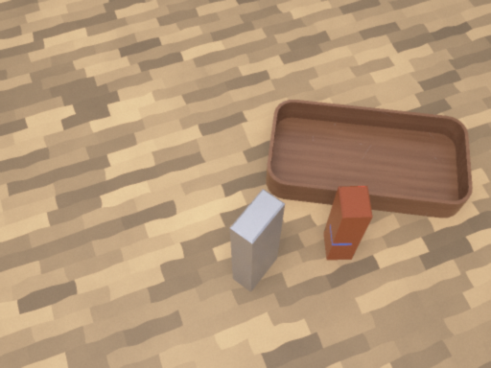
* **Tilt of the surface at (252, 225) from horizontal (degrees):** 0
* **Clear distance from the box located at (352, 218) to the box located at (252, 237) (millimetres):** 27
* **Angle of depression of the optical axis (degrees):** 61
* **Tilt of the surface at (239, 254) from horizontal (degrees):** 90
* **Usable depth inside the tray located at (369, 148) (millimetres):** 16
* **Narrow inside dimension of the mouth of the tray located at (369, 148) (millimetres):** 55
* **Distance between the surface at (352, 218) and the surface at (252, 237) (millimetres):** 50
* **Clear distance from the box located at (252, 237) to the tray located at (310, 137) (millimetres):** 32
